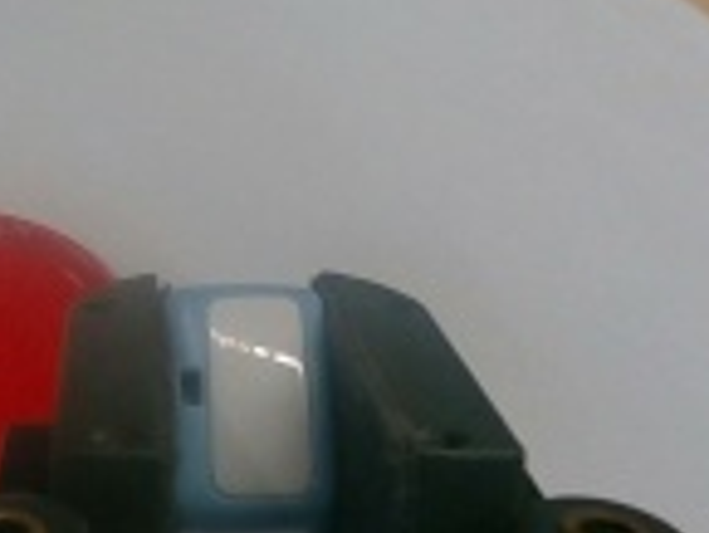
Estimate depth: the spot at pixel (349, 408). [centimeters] 8.7 cm
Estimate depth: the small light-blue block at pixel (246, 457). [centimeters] 9.0 cm
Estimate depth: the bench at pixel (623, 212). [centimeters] 29.8 cm
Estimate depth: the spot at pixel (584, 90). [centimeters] 32.8 cm
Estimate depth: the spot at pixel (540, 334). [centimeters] 26.3 cm
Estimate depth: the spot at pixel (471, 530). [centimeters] 7.7 cm
